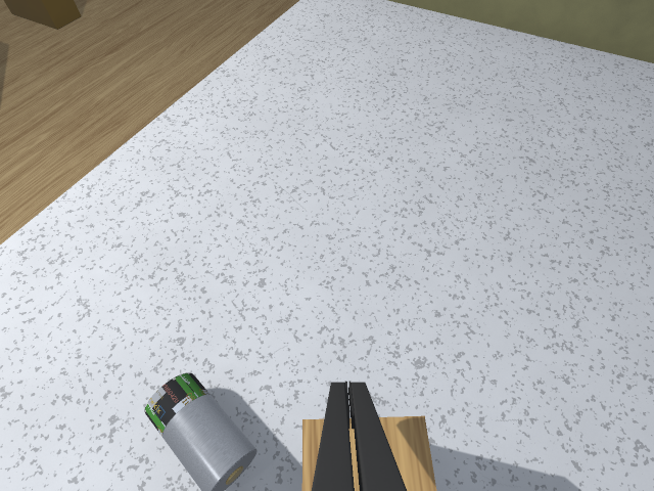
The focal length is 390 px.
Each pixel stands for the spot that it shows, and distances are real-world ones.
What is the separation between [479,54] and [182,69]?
1885 mm

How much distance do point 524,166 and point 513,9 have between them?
26.7 centimetres

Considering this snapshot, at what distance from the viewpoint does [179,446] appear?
0.211 metres

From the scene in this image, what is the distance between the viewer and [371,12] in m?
0.549

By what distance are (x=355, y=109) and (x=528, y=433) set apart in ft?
1.087

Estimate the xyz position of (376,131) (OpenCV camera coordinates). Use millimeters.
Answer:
(51, -117, 404)

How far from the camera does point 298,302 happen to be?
29.2cm

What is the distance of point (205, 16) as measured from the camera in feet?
7.573

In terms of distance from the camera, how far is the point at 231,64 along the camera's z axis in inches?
18.61

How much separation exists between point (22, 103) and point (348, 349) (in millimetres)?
2228

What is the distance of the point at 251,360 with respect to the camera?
0.267m

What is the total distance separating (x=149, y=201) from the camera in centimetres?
34.8

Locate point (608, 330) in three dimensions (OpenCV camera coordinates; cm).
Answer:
(20.0, 6.1, 28.1)

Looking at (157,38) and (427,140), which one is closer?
(427,140)

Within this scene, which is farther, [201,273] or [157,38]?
[157,38]

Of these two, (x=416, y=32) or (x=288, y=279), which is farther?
(x=416, y=32)

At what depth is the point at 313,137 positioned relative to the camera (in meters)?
0.398
